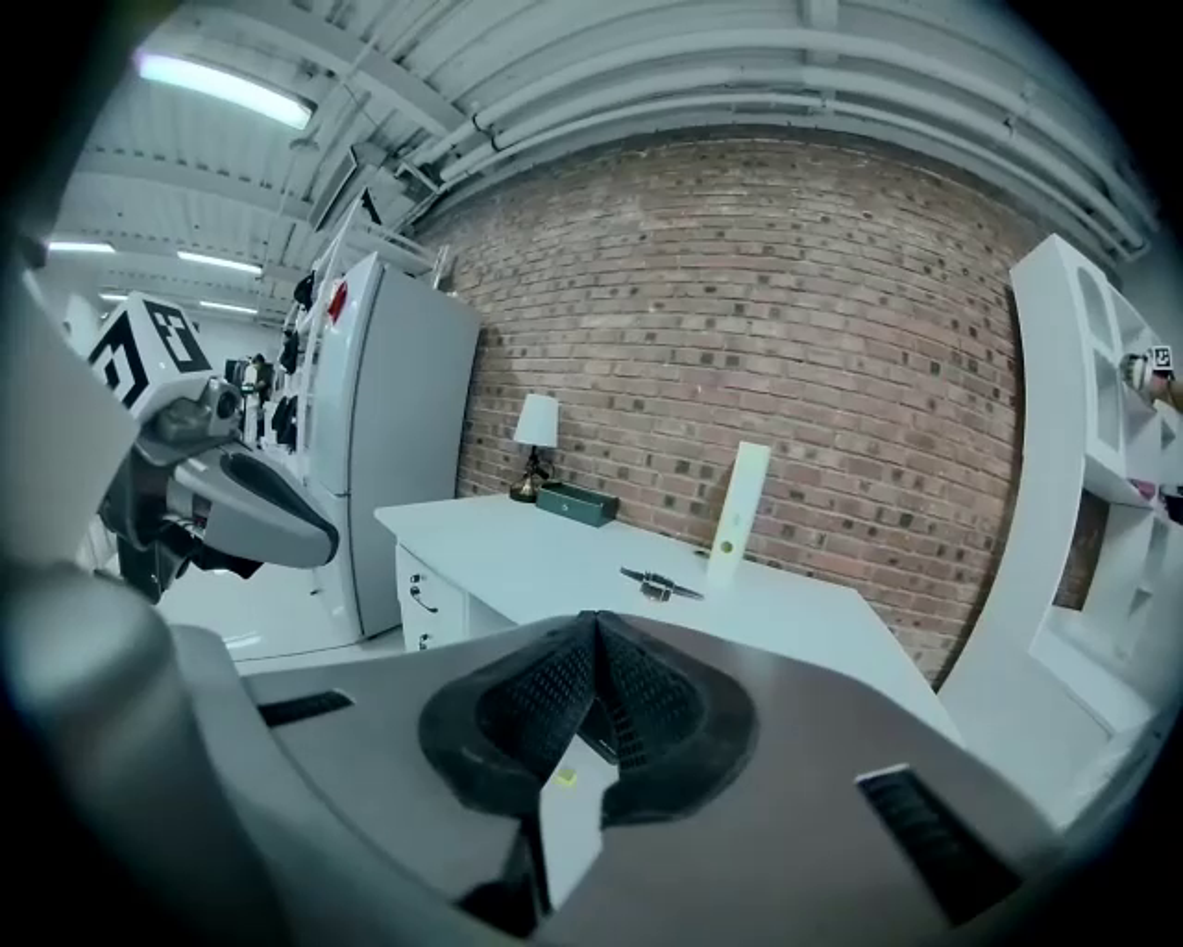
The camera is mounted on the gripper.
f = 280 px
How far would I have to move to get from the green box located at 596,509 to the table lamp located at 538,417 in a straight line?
~379mm
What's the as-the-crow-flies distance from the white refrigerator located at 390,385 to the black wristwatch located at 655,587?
Just about 1082mm.
